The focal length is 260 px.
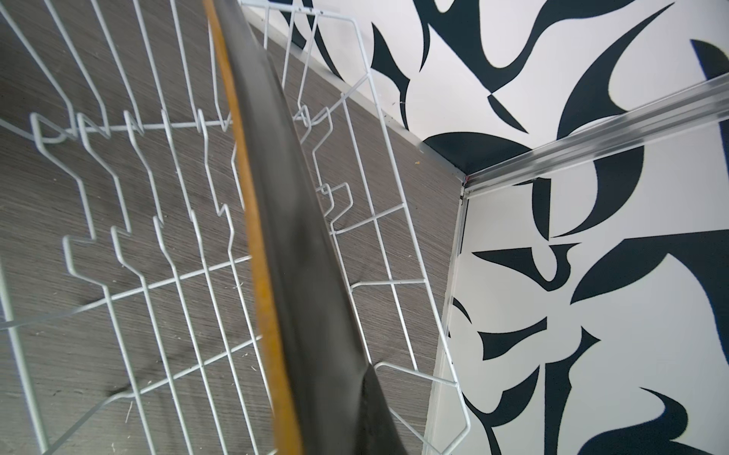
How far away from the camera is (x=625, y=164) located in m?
0.355

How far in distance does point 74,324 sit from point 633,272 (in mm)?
593

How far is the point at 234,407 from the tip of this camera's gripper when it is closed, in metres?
0.249

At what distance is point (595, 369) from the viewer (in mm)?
304

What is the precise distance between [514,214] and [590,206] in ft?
0.355

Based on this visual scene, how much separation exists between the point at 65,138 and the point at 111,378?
214 mm

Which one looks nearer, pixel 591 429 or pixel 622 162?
pixel 591 429

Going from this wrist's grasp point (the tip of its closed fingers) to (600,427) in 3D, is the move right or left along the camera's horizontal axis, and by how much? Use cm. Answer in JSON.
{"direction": "right", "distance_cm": 28.3}

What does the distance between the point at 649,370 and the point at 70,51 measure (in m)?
0.666

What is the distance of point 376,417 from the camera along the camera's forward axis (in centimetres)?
6.5

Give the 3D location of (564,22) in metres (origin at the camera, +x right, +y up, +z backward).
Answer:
(0.245, 0.221, -0.290)

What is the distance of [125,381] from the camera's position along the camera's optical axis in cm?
23.7

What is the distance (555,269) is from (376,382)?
0.424 m

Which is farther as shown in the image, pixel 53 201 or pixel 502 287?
pixel 502 287

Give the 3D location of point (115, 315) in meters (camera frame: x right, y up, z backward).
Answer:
(-0.216, -0.074, -0.238)

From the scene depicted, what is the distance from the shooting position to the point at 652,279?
0.293 meters

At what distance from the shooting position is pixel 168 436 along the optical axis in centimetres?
24.5

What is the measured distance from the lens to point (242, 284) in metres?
0.293

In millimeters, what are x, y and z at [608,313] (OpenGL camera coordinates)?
(320, -96, -313)

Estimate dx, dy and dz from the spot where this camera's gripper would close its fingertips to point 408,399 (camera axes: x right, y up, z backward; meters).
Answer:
(0.091, -0.185, -0.285)

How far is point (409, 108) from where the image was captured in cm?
44.6

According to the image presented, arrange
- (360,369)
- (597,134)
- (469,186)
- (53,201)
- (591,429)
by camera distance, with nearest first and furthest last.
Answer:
(360,369)
(53,201)
(591,429)
(597,134)
(469,186)

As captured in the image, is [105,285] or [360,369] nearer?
[360,369]

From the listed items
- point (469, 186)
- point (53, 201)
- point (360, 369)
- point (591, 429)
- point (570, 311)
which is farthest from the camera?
point (469, 186)

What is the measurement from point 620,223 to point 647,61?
0.179m

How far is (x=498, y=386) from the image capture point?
1.268 feet

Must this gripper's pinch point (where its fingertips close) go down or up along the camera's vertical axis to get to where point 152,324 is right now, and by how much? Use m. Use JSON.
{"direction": "down", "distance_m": 0.035}
